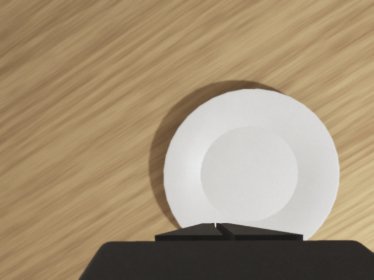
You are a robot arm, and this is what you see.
[INFO] Euclidean the spot at x=17, y=85–the plate seen at x=252, y=164: 0.348 m
[INFO] distance camera to the spot at x=227, y=1: 0.430 m
[INFO] depth to the plate seen at x=252, y=164: 0.450 m
[INFO] the spot at x=284, y=189 distance from viewpoint: 0.453 m
[INFO] direct distance the spot at x=204, y=74–the spot at x=227, y=1: 0.101 m
